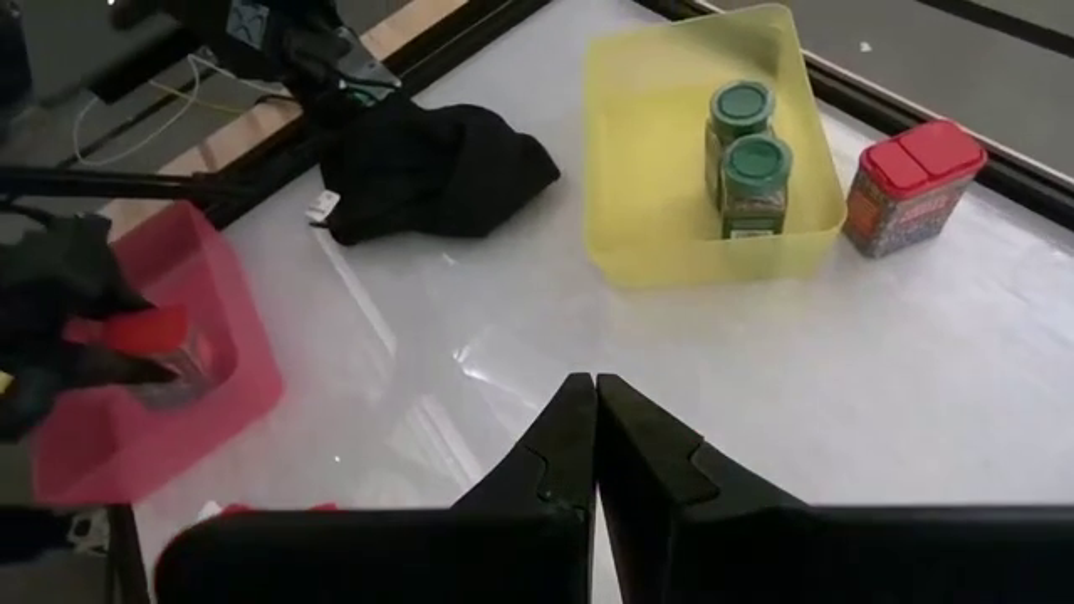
### Estimate how far from the lens the black cloth at pixel (x=433, y=173) is. Answer in millimetres.
512 mm

### What gripper opening do I need for the black cloth at pixel (x=433, y=173)? Answer in millimetres.
120 mm

### How far does the camera sit from the yellow tray at pixel (x=658, y=67)? Answer in millimetres.
543 mm

